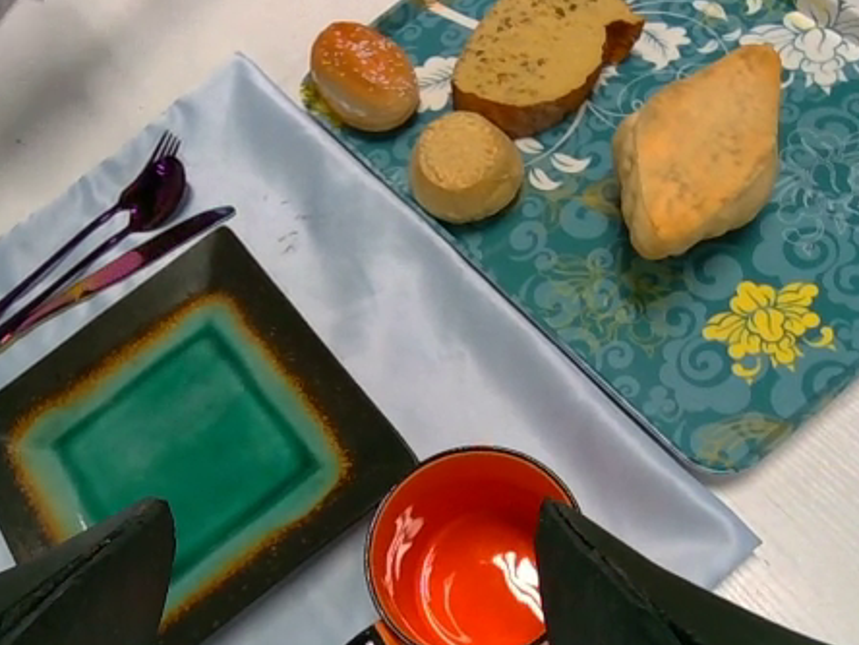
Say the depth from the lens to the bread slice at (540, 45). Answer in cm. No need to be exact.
About 46 centimetres.

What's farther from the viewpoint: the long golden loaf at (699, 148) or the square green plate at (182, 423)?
The square green plate.

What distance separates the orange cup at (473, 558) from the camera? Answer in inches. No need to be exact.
About 14 inches.

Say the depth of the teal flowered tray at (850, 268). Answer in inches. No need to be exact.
About 15 inches.

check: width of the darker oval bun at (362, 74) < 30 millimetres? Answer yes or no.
No.

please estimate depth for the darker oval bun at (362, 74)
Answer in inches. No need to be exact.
About 18 inches.

